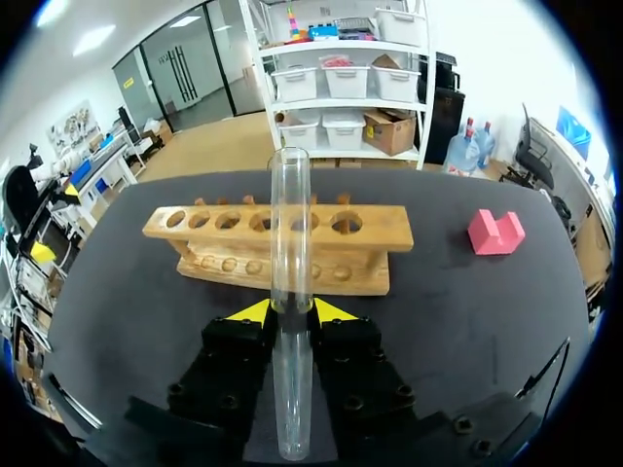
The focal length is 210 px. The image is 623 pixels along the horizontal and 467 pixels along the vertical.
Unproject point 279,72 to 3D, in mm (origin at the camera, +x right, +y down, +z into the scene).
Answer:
(-120, -978, 1037)

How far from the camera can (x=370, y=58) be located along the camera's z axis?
1164 millimetres

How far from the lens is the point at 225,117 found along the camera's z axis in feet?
9.985

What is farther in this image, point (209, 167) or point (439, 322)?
point (209, 167)

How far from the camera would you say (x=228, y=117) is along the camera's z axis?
9.999 feet

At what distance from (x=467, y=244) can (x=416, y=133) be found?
1565mm

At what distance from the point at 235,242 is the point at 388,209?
0.375 ft

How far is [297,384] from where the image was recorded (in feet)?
0.252

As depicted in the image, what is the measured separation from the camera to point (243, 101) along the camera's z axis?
2.852 meters

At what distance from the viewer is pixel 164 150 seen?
106.43 inches

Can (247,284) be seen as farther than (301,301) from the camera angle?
Yes

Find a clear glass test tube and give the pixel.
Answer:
(290, 244)

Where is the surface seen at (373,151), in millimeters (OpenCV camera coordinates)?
(560, -565, 1407)

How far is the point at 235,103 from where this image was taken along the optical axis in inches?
112.37

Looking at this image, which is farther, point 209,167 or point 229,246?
point 209,167

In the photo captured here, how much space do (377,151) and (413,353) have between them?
1.516m

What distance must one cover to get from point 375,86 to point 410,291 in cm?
145.1

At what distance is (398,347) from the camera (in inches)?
5.68
